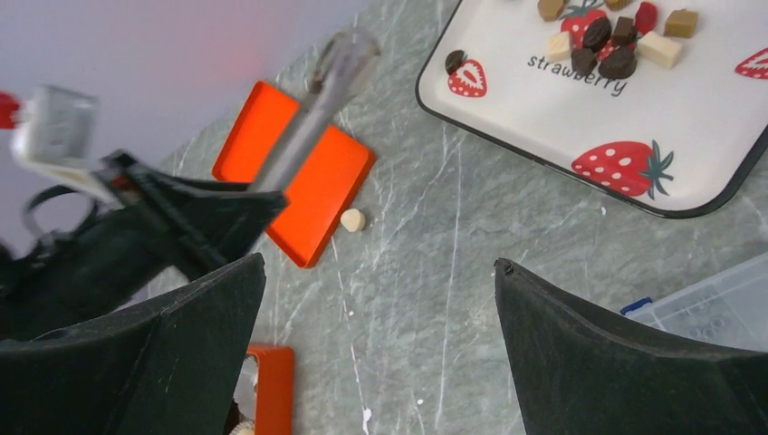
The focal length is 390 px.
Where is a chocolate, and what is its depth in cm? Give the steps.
Pixel: (617, 68)
Edges: (609, 55), (630, 75)
Size in the image = √((630 − 609)² + (75 − 55)²) = 29 px
Real size ≈ 2.9 cm
Depth = focal length × real size ÷ size in the image = 390 × 2.9 ÷ 29 = 39.0 cm
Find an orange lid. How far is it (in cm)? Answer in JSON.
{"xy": [321, 192], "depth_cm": 59.6}
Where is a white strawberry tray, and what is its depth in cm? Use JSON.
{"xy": [654, 135], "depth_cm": 37.2}
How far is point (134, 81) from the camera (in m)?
0.67
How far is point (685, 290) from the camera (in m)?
0.31
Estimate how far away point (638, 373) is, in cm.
6.2
